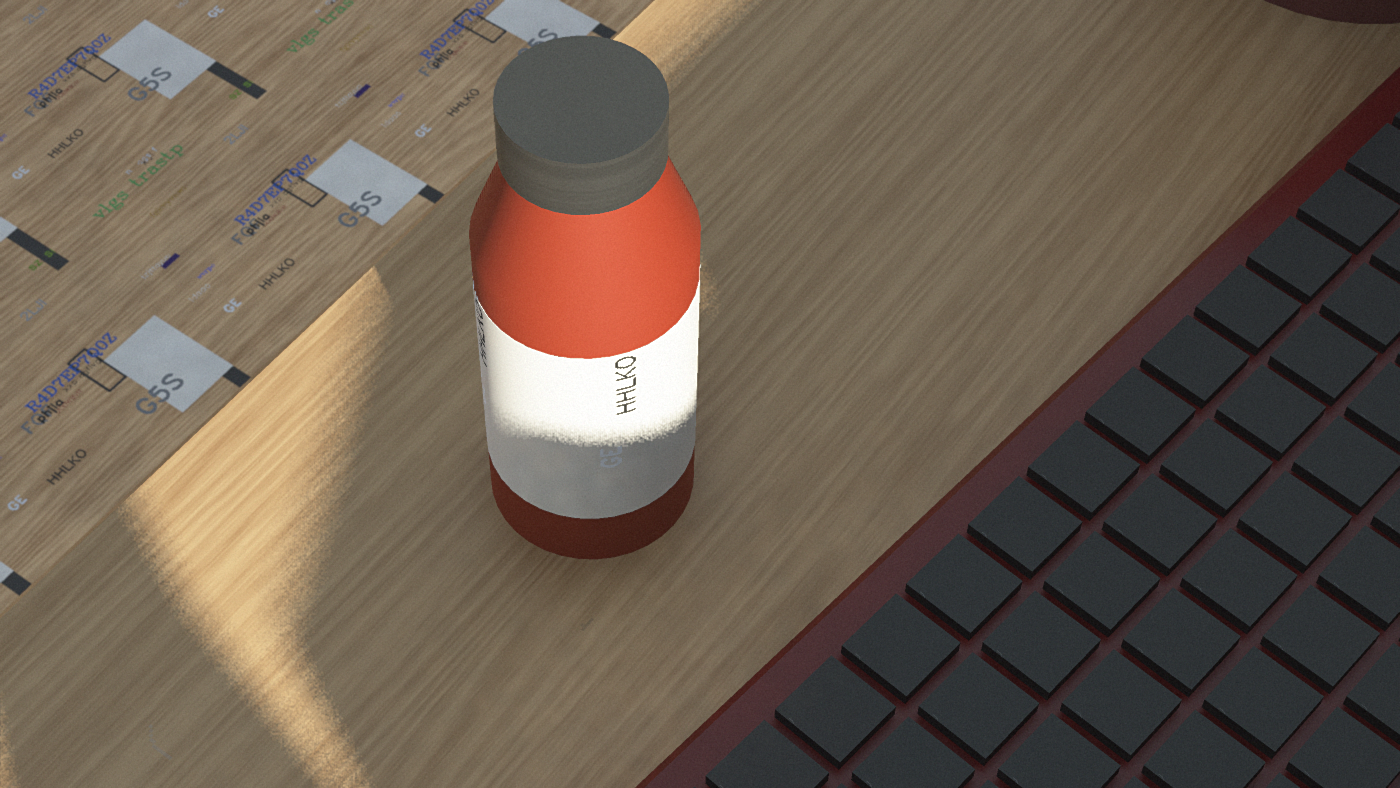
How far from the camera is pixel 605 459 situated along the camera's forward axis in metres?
0.460

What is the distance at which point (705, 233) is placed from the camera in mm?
540

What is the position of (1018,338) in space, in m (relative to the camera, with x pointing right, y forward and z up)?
(0.069, 0.523, 0.012)

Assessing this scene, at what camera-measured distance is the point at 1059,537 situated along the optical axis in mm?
472

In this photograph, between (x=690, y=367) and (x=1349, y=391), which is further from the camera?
(x=1349, y=391)

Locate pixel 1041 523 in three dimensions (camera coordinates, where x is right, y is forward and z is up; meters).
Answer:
(0.067, 0.474, -0.025)

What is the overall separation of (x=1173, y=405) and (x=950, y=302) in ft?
0.197

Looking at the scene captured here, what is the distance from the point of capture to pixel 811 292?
20.87 inches

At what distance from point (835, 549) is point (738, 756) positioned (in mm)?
63

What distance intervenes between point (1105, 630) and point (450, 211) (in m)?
0.179

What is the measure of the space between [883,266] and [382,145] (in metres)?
1.103

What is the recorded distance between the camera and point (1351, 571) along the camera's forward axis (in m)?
0.469

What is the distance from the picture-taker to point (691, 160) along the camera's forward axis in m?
0.553

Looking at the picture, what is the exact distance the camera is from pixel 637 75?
0.413m

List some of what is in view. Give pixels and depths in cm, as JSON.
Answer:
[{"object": "bottle", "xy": [587, 301], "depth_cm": 42.3}]

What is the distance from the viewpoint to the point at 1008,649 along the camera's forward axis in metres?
0.457

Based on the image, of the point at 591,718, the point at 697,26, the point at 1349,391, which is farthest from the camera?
the point at 697,26

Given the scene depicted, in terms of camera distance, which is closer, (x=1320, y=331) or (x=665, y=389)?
(x=665, y=389)
